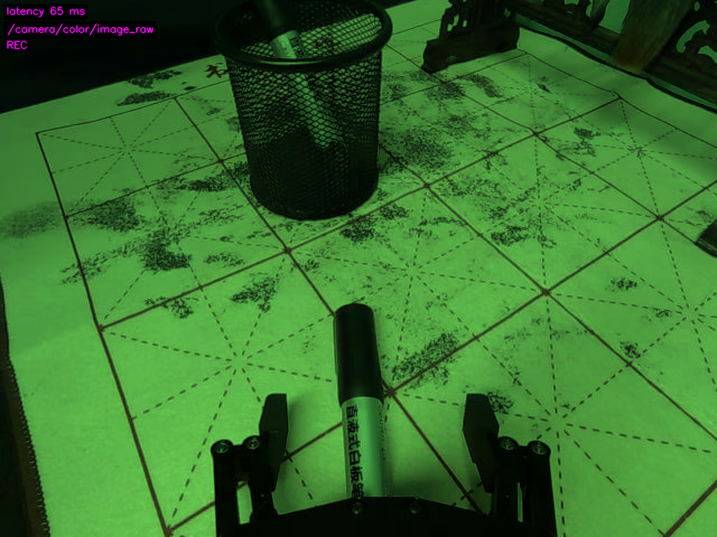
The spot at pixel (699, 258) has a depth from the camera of 24.2 centimeters.
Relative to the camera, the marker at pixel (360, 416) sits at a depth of 17.0 centimeters.
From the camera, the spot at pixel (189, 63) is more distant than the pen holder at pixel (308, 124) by 17.4 centimeters.
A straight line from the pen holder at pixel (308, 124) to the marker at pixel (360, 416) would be 13.9 centimeters long.
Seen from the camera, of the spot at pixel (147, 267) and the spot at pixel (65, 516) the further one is the spot at pixel (147, 267).
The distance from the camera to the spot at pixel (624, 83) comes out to 36.7 centimeters.
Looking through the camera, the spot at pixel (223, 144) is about 31.2 centimeters away.
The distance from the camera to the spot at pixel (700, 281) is 23.3 centimeters.
